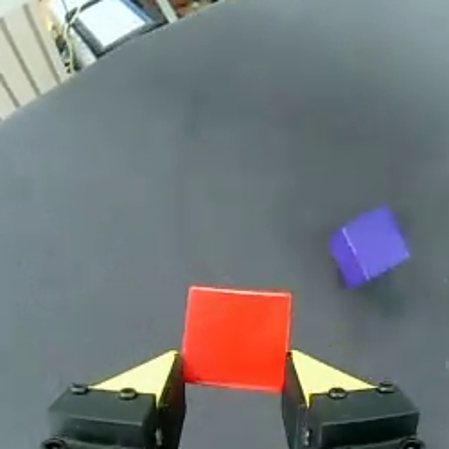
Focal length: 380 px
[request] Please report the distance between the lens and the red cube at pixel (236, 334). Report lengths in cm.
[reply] Depth: 11.4 cm.
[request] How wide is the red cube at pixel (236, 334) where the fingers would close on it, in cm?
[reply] Probably around 3.3 cm.
